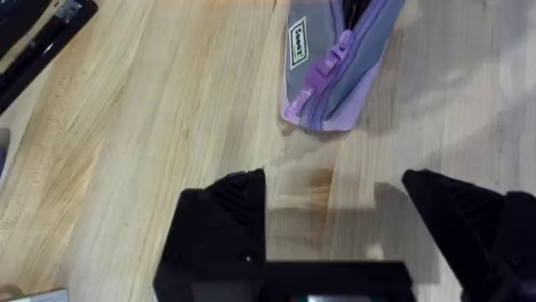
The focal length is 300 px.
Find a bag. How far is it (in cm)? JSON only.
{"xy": [339, 28], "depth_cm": 21.4}
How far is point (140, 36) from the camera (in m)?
0.34
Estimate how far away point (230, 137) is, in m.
0.30
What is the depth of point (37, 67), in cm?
33.1
